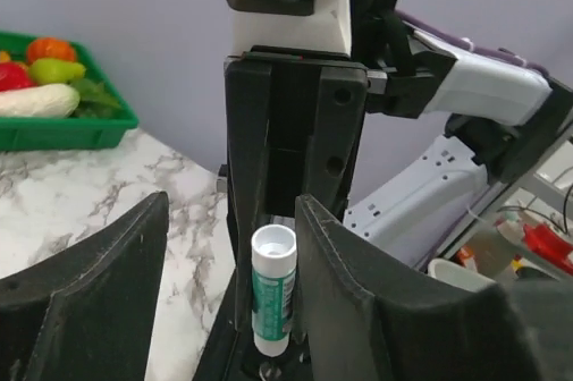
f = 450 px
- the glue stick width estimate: 16 millimeters.
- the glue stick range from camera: 189 millimeters.
